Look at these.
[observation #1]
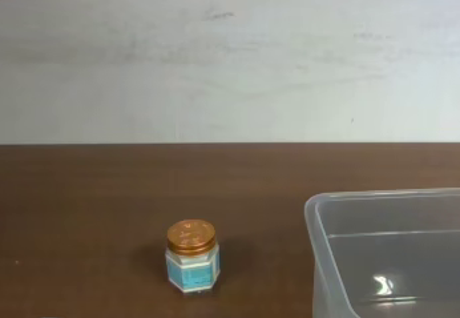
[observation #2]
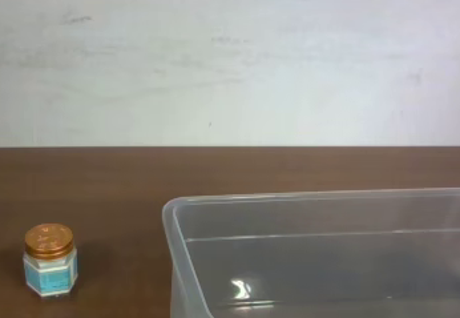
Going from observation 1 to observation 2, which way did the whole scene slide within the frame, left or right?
Left
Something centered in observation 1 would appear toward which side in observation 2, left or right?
Left
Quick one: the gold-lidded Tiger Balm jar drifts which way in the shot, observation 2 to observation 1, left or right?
Right
